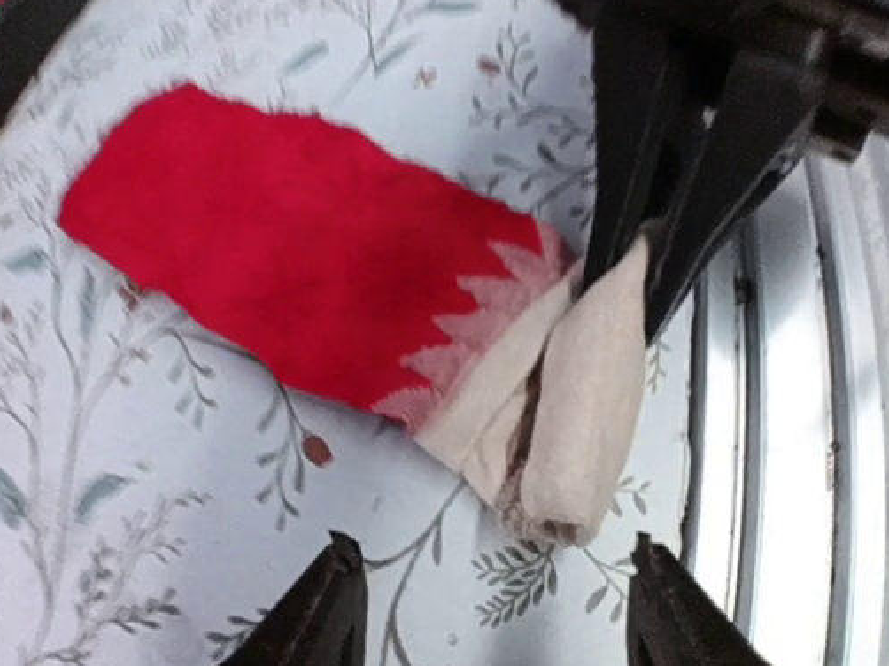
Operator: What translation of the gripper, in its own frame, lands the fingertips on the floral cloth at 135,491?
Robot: Go 10.8 cm left, 3.9 cm down and 4.4 cm forward.
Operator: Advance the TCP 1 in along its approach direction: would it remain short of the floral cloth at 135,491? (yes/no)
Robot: yes
